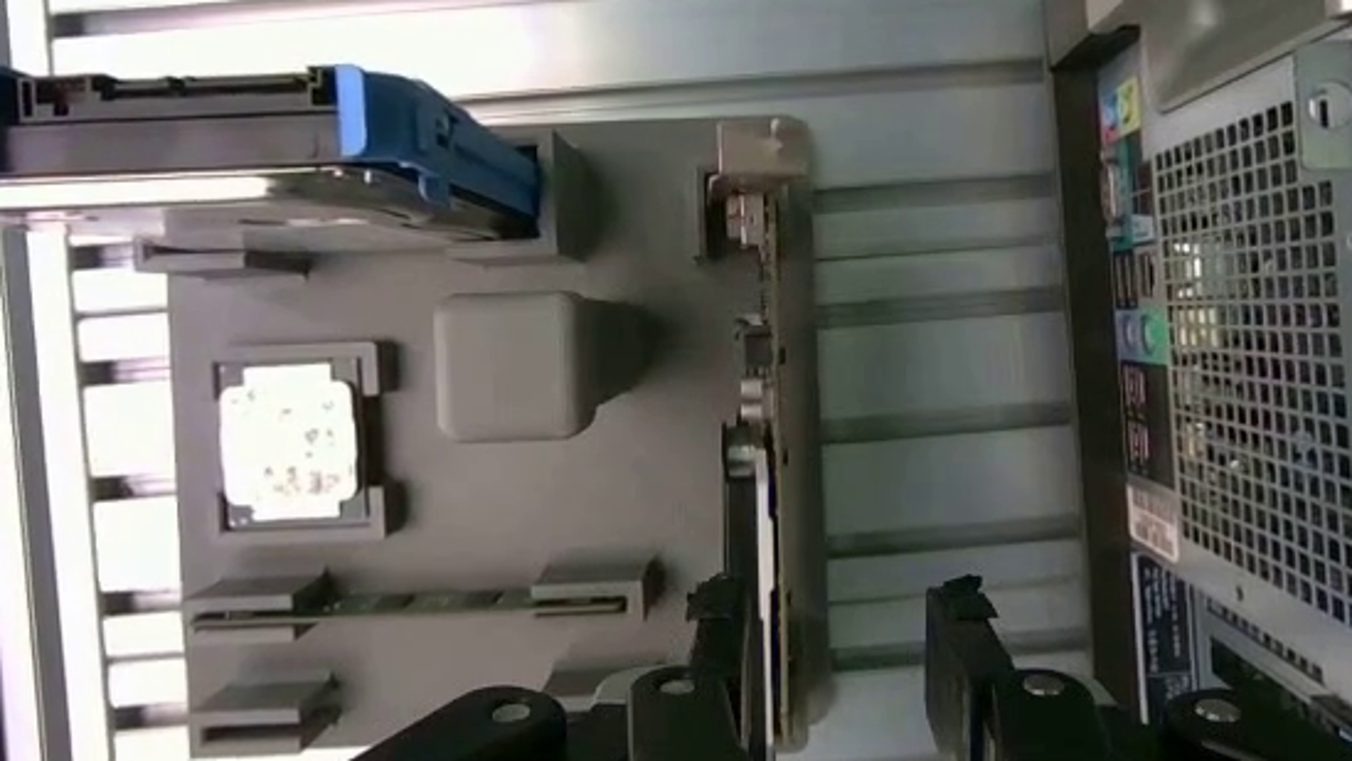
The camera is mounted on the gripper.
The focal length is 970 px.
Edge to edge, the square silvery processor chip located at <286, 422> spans 0.04 metres.
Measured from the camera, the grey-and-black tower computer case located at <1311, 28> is 0.19 metres away.
